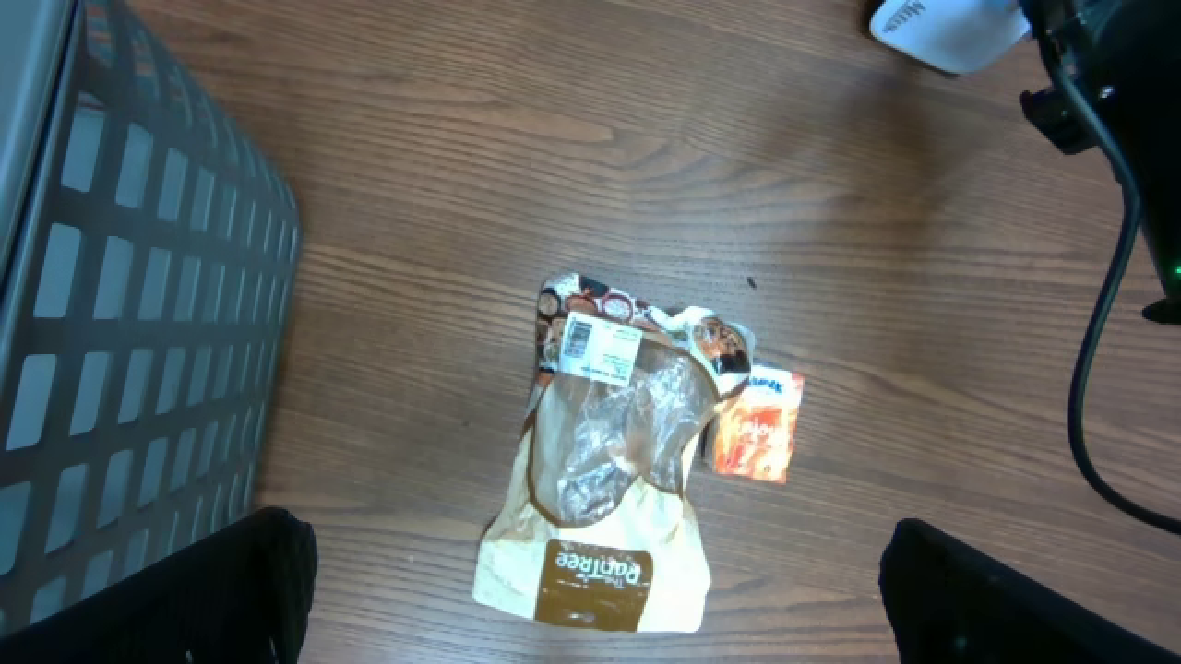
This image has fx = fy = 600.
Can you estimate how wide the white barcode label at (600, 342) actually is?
4.7 centimetres.
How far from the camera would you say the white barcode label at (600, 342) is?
37.9 centimetres.
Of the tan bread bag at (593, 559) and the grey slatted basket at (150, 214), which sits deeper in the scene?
The tan bread bag.
